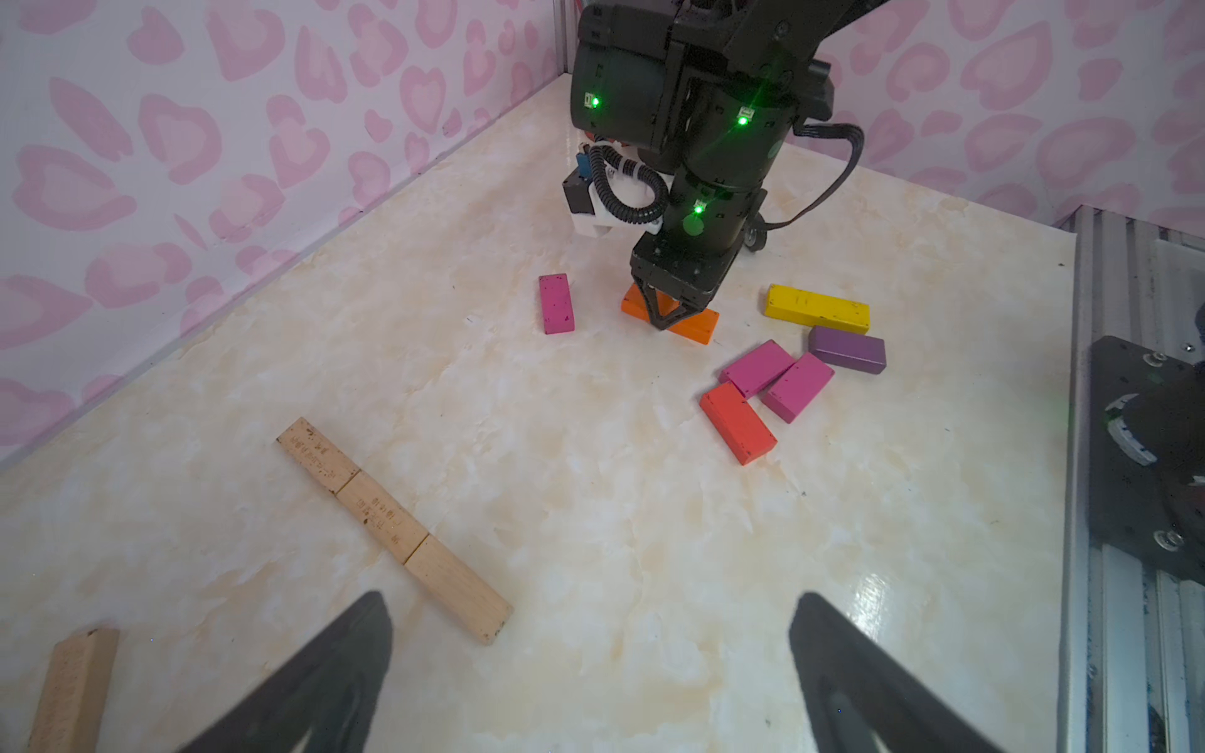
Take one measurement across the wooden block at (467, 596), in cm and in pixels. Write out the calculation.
Real size ~ 7.6 cm
Endpoints: (417, 549), (501, 628)
Size in pixels = sqrt((501 - 417)**2 + (628 - 549)**2) = 115 px
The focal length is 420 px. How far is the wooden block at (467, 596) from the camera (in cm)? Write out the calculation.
Distance = focal length * real size / size in pixels = 420 * 7.6 / 115 = 27.8 cm
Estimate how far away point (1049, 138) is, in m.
0.473
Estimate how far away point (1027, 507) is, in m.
0.311
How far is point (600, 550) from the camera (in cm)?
30.0
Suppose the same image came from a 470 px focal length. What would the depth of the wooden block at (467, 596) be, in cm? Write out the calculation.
Distance = focal length * real size / size in pixels = 470 * 7.6 / 115 = 31.1 cm
